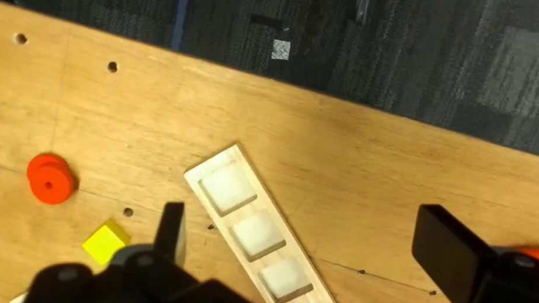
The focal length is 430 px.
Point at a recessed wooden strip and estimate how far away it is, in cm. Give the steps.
Location: (240, 214)
Endpoints: (236, 257), (289, 225)
Size in the image = sqrt((289 - 236)^2 + (257 - 225)^2) = 62 px
Real size: about 5.5 cm
Depth = focal length * real size / size in the image = 430 * 5.5 / 62 = 38.1 cm
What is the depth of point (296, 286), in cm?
39.2
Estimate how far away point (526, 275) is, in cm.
10.9
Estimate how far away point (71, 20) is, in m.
1.24
